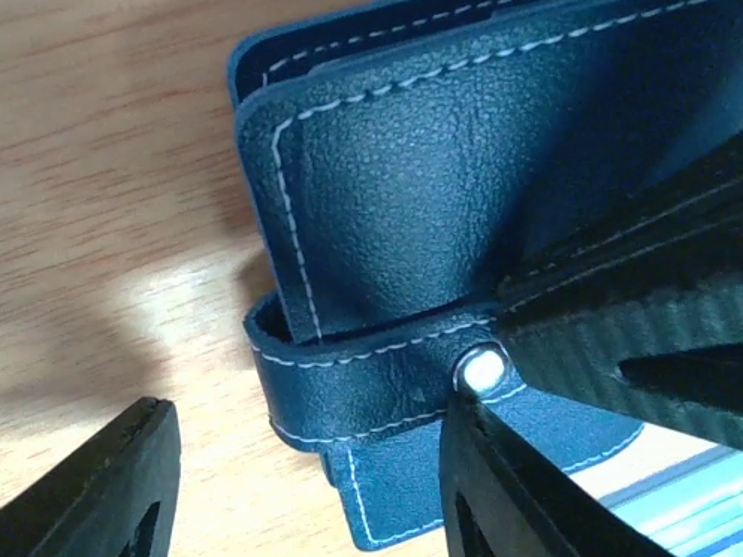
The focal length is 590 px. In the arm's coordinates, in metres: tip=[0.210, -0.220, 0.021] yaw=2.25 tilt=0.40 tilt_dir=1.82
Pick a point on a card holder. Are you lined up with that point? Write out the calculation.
Card holder: at (431, 133)
Going straight down, the gripper lands at: (308, 429)
Gap right in the picture ≈ 0.014 m
Gap up in the picture ≈ 0.052 m
Picture right, in the arm's axes = (cos(yaw), sin(yaw)) = (cos(2.25), sin(2.25)) = (-0.628, 0.778)
Picture up, in the arm's axes = (-sin(yaw), cos(yaw)) = (-0.778, -0.628)
Move = gap right · picture right + gap up · picture up = 0.014 · (-0.628, 0.778) + 0.052 · (-0.778, -0.628) = (-0.049, -0.022) m
New position = tip + move = (0.210, -0.220) + (-0.049, -0.022) = (0.161, -0.242) m
Length of the move = √((-0.049)² + (-0.022)²) = 0.054 m
Lined up (within 0.02 m)? 0.054 ≥ 0.02, so no
